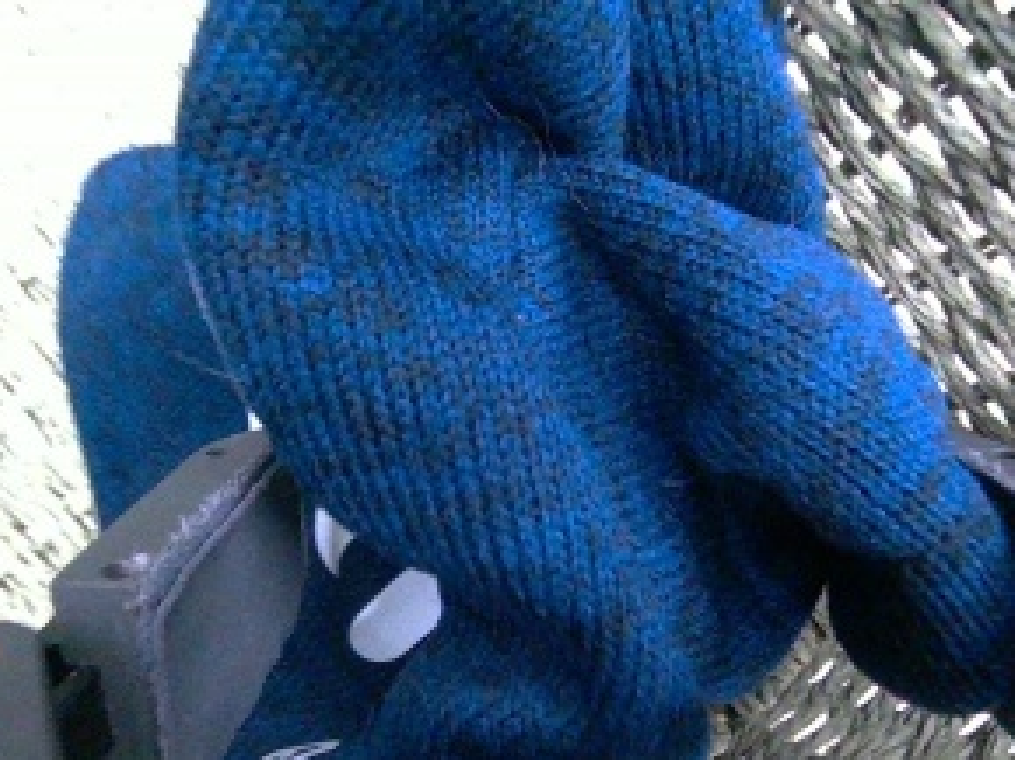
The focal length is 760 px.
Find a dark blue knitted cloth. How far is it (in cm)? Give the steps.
Pixel: (589, 390)
Edges: (267, 426), (935, 390)
Span in the image = √((935 - 267)² + (426 - 390)²) = 669 px
True span ≈ 6.0 cm
Depth = focal length × true span / span in the image = 760 × 6.0 / 669 = 6.8 cm
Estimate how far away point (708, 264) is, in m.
0.067
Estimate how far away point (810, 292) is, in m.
0.066
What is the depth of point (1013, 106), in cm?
11.7
